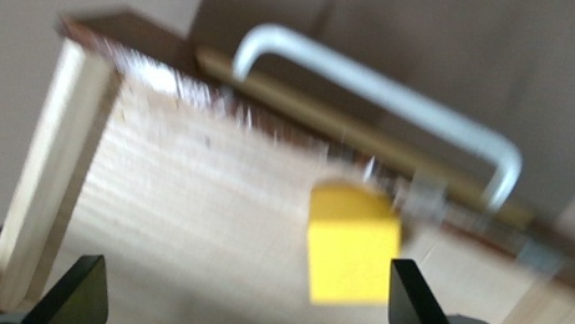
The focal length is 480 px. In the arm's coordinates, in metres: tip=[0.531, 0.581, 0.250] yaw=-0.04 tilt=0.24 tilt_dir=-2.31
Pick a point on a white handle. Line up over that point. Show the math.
White handle: at (276, 40)
Where the gripper would land: (315, 78)
Gap right in the picture ≈ -0.009 m
Gap up in the picture ≈ 0.058 m
Picture right, in the arm's axes = (cos(yaw), sin(yaw)) = (cos(-0.04), sin(-0.04)) = (0.999, -0.040)
Picture up, in the arm's axes = (-sin(yaw), cos(yaw)) = (0.040, 0.999)
Move = gap right × picture right + gap up × picture up = -0.009 × (0.999, -0.040) + 0.058 × (0.040, 0.999) = (-0.007, 0.058) m
Target = tip + move = (0.531, 0.581) + (-0.007, 0.058) = (0.524, 0.639) m
Distance to move = √((-0.007)² + 0.058²) = 0.058 m
Lined up before the move (within 0.02 m)? 0.058 ≥ 0.02, so no
